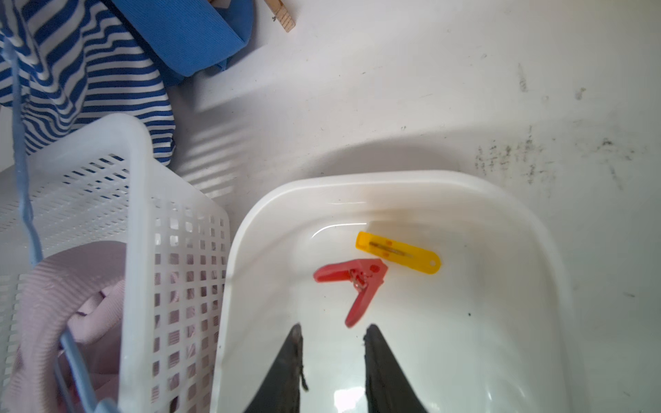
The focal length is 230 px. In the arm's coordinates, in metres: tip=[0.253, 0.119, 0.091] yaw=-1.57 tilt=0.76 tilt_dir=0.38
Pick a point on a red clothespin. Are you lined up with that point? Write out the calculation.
Red clothespin: pixel (357, 275)
Going straight down, the gripper lands at: (369, 305)
Offset right in the picture ≈ -0.008 m
Offset up in the picture ≈ 0.019 m
Picture right, in the arm's axes = (cos(yaw), sin(yaw)) = (cos(-1.57), sin(-1.57)) = (0.001, -1.000)
Picture up, in the arm's axes = (-sin(yaw), cos(yaw)) = (1.000, 0.001)
Move = offset right × picture right + offset up × picture up = -0.008 × (0.001, -1.000) + 0.019 × (1.000, 0.001) = (0.019, 0.008) m
New position = tip + move = (0.253, 0.119) + (0.019, 0.008) = (0.272, 0.127) m
Length of the move = √(0.019² + 0.008²) = 0.021 m
Lined up (within 0.02 m)? 0.021 ≥ 0.02, so no
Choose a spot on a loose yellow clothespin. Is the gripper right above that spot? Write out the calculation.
Loose yellow clothespin: pixel (397, 252)
Going straight down, the gripper lands at: (369, 305)
Offset right in the picture ≈ 0.021 m
Offset up in the picture ≈ 0.034 m
Picture right, in the arm's axes = (cos(yaw), sin(yaw)) = (cos(-1.57), sin(-1.57)) = (0.001, -1.000)
Picture up, in the arm's axes = (-sin(yaw), cos(yaw)) = (1.000, 0.001)
Move = offset right × picture right + offset up × picture up = 0.021 × (0.001, -1.000) + 0.034 × (1.000, 0.001) = (0.034, -0.021) m
New position = tip + move = (0.253, 0.119) + (0.034, -0.021) = (0.287, 0.098) m
Length of the move = √(0.034² + (-0.021)²) = 0.040 m
Lined up (within 0.02 m)? 0.040 ≥ 0.02, so no
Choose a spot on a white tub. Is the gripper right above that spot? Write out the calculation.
White tub: pixel (250, 229)
Going straight down, the gripper lands at: (369, 305)
Offset right in the picture ≈ -0.060 m
Offset up in the picture ≈ 0.045 m
Picture right, in the arm's axes = (cos(yaw), sin(yaw)) = (cos(-1.57), sin(-1.57)) = (0.001, -1.000)
Picture up, in the arm's axes = (-sin(yaw), cos(yaw)) = (1.000, 0.001)
Move = offset right × picture right + offset up × picture up = -0.060 × (0.001, -1.000) + 0.045 × (1.000, 0.001) = (0.045, 0.060) m
New position = tip + move = (0.253, 0.119) + (0.045, 0.060) = (0.298, 0.179) m
Length of the move = √(0.045² + 0.060²) = 0.075 m
Lined up (within 0.02 m)? 0.075 ≥ 0.02, so no
